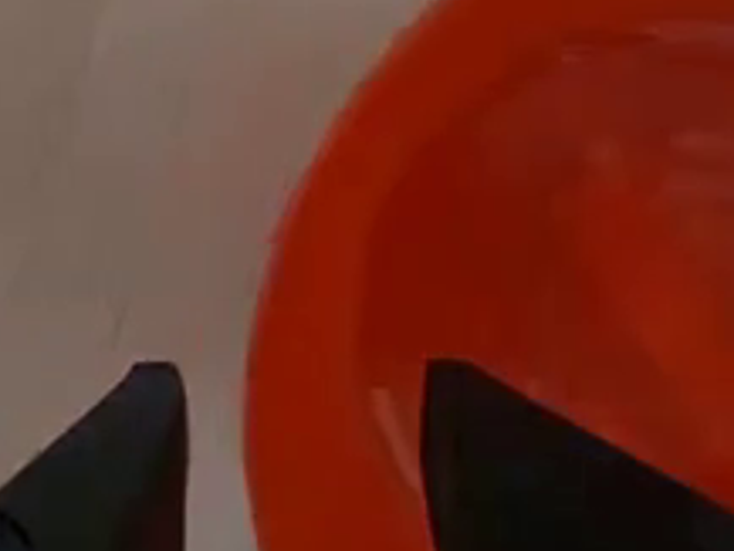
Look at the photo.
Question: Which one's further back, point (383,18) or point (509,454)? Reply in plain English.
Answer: Seen from the camera, of point (383,18) and point (509,454) the further one is point (383,18).

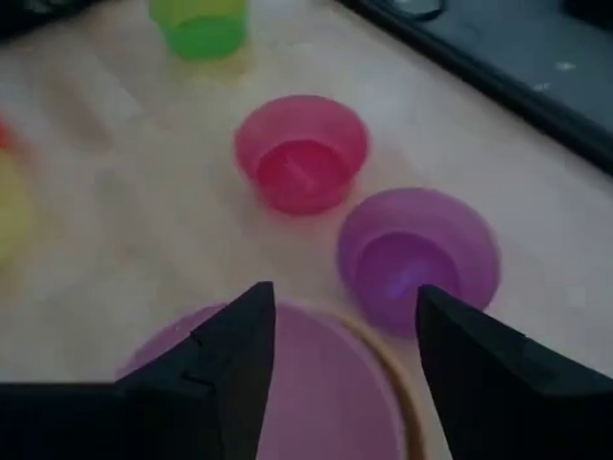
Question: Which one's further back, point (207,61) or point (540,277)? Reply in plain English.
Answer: Seen from the camera, of point (207,61) and point (540,277) the further one is point (207,61).

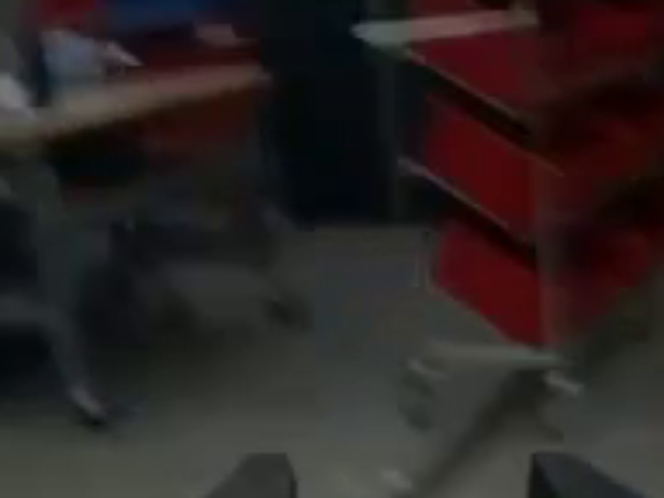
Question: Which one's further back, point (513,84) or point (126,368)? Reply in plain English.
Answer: Seen from the camera, of point (513,84) and point (126,368) the further one is point (126,368).

